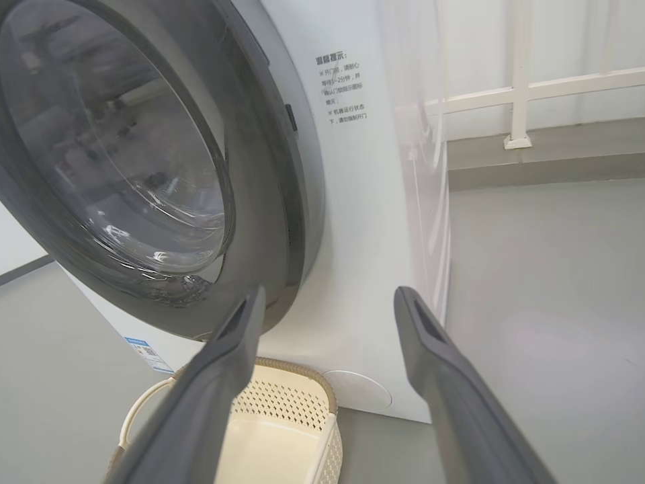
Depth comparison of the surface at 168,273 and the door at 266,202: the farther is the surface at 168,273.
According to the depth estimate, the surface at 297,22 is 9.0 in from the camera.
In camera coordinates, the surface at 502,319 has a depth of 24.4 in.
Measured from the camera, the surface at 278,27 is 9.2 in away.
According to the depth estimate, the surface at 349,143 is 10.3 in from the camera.
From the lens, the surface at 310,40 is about 9.1 in away.
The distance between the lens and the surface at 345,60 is 9.1 in.
